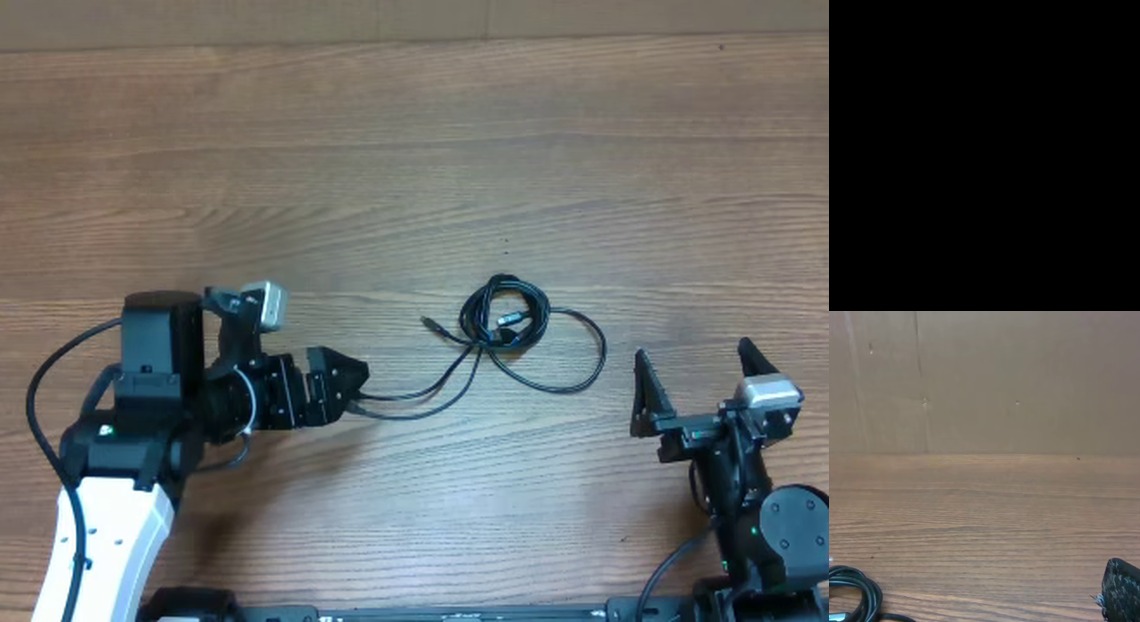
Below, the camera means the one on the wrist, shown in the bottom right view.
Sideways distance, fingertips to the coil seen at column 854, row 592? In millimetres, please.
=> It comes to 119 mm to the left.
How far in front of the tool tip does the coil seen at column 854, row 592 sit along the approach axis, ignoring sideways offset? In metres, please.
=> About 0.156 m along the axis.
